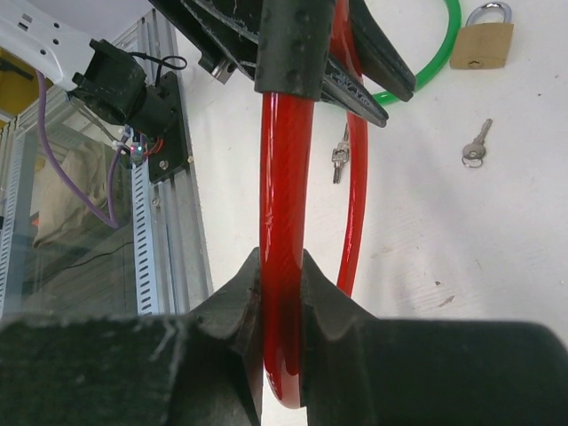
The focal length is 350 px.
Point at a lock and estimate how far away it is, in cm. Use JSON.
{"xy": [482, 46], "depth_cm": 32.6}
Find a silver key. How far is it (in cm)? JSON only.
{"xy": [340, 155], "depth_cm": 37.6}
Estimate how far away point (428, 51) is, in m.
0.37
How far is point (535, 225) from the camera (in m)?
0.28
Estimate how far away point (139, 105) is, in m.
0.48
